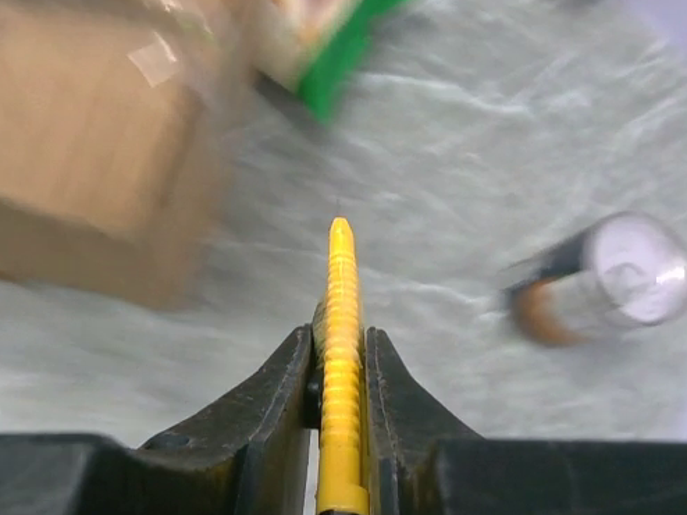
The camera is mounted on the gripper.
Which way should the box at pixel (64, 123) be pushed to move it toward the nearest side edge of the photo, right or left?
left

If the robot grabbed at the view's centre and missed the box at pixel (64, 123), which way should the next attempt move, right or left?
left

